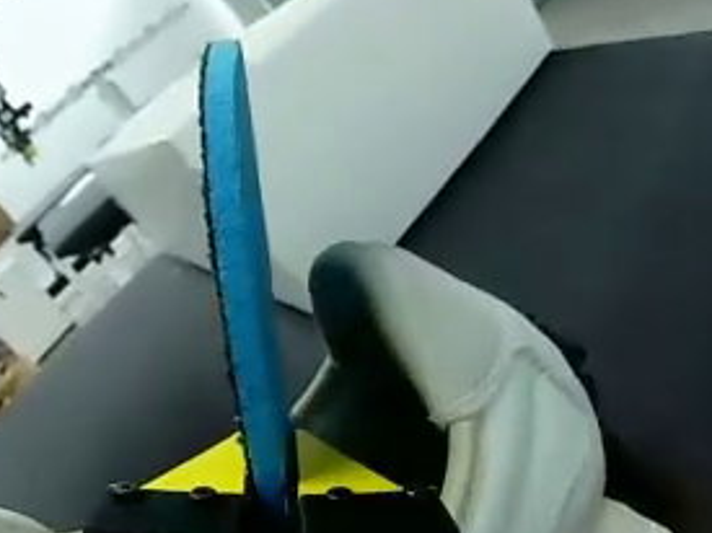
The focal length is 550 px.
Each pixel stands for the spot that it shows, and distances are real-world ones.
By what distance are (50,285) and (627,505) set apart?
3.808m

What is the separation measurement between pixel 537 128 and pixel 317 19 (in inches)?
6.37

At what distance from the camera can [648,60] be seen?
1.063 ft

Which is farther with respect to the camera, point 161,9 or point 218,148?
point 161,9

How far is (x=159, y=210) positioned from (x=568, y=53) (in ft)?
1.182

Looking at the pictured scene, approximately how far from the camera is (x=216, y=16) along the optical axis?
4.399 metres

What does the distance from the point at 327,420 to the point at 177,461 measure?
215mm

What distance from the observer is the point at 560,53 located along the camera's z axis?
0.409 m

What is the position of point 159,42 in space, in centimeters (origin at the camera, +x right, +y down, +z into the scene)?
(-161.9, -189.3, 413.2)

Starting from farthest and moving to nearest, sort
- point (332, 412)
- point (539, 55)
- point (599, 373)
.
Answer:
point (539, 55) → point (599, 373) → point (332, 412)

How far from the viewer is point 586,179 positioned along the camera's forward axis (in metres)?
0.280

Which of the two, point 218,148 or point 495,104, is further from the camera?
point 495,104

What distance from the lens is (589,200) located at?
267mm

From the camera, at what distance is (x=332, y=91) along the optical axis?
0.299 m

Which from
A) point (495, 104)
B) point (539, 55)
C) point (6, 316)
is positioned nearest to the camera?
point (495, 104)

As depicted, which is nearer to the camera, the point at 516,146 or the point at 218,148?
the point at 218,148

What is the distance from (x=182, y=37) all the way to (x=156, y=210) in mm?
4453

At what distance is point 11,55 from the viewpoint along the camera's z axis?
3523 millimetres

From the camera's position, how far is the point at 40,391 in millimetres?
524

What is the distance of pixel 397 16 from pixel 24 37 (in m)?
4.526

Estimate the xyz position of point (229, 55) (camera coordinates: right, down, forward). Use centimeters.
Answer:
(-2.0, -3.4, 8.3)

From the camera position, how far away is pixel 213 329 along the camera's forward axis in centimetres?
40.3

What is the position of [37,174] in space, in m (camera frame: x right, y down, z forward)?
(-2.356, -0.678, 3.556)
